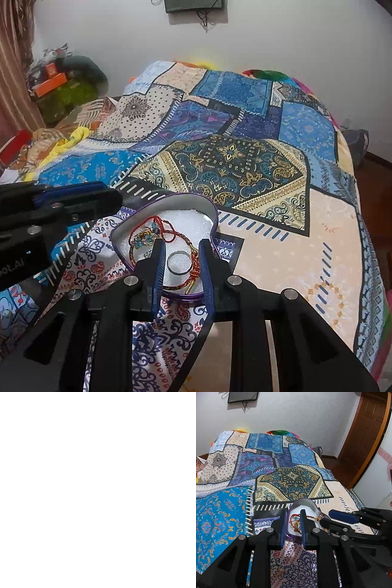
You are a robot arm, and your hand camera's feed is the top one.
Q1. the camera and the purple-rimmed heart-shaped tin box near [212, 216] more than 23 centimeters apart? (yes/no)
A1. no

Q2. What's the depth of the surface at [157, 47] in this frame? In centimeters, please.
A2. ~106.3 centimeters

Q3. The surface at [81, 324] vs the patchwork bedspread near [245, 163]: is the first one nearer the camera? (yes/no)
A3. yes

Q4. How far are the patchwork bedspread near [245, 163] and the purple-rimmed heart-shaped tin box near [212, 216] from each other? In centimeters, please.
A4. ~10.7 centimeters

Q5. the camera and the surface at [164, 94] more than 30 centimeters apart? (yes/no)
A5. yes

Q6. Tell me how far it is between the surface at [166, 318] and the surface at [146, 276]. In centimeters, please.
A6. ~8.0 centimeters

